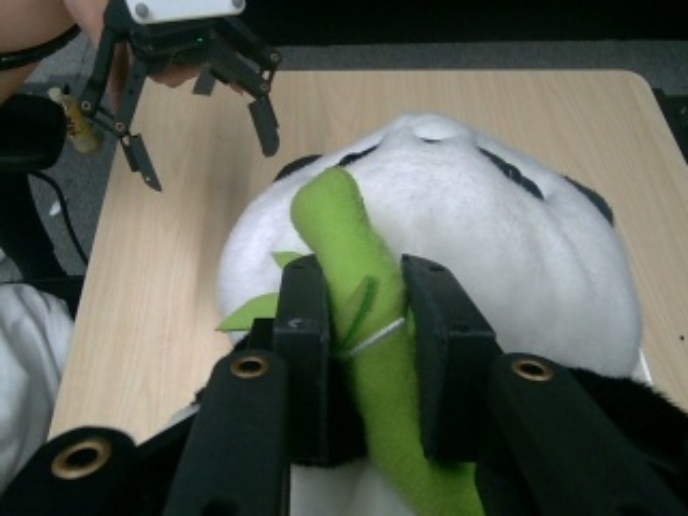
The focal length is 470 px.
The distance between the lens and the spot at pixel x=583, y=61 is 154 cm.
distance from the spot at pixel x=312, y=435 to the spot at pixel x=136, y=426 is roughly 34 cm
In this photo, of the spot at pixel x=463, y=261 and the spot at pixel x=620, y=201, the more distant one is the spot at pixel x=620, y=201.
